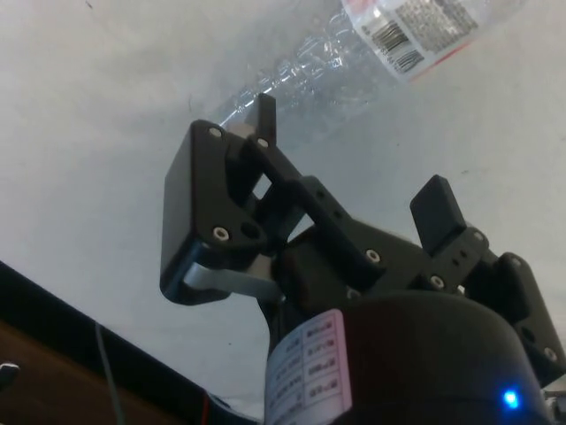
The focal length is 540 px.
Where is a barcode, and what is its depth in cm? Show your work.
Pixel: (390, 39)
Endpoints: (380, 27), (413, 68)
Span in the image = sqrt((413 - 380)^2 + (68 - 27)^2) = 53 px
True span ≈ 2.7 cm
Distance from the camera = focal length * true span / span in the image = 540 * 2.7 / 53 = 27.5 cm
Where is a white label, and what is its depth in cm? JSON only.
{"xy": [411, 34], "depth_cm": 25.1}
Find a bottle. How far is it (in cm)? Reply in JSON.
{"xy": [352, 49], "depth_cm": 26.1}
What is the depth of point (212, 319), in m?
0.62
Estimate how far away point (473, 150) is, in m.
0.39
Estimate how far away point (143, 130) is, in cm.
39.4
